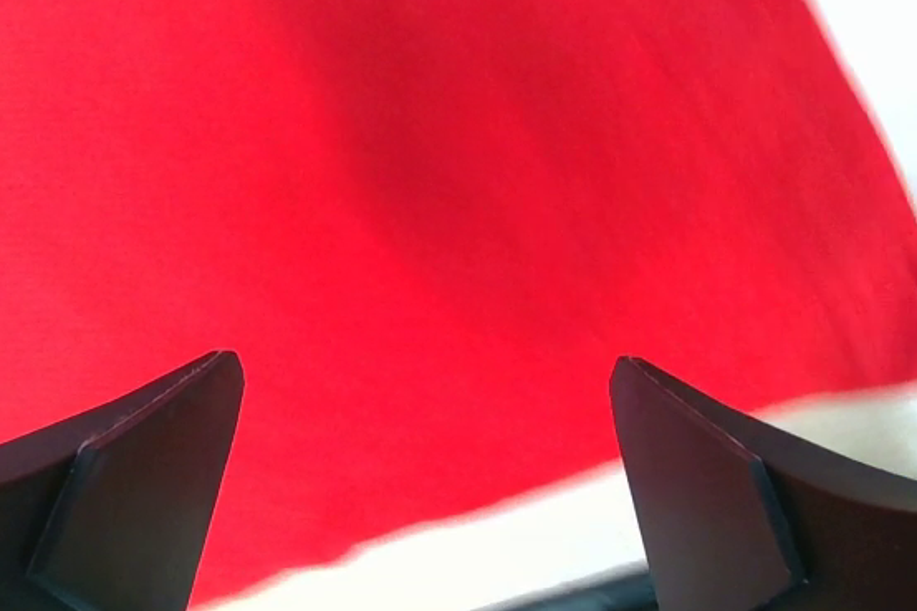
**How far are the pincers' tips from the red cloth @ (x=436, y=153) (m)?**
0.066 meters

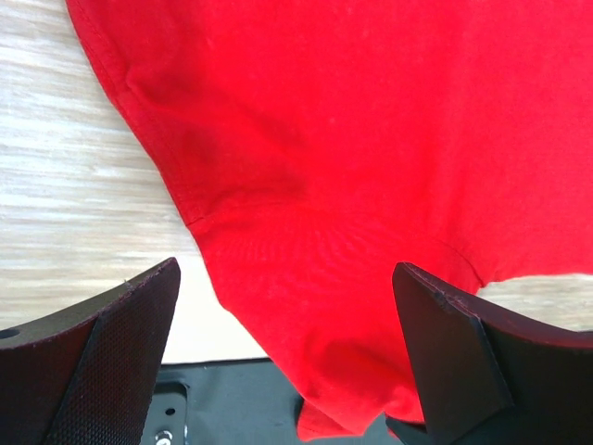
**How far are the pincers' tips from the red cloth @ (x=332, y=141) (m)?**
0.084 meters

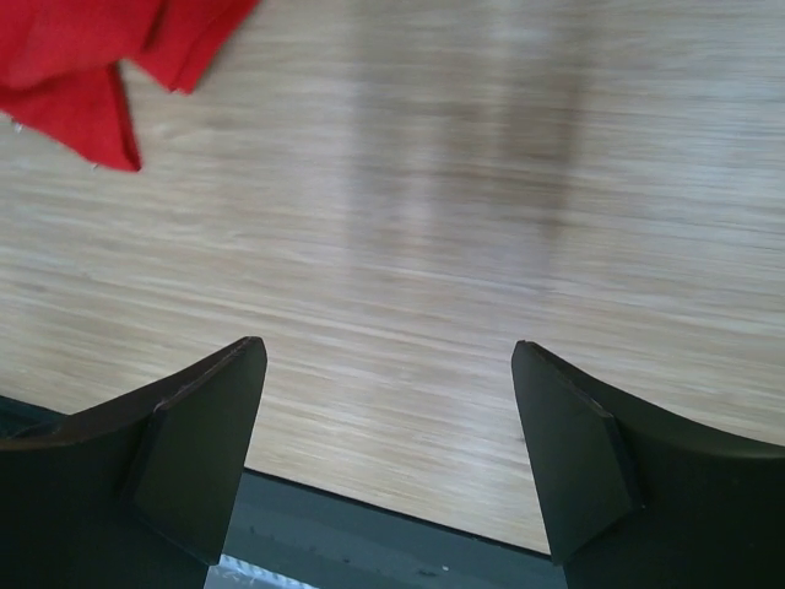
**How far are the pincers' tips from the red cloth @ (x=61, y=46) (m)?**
0.188 meters

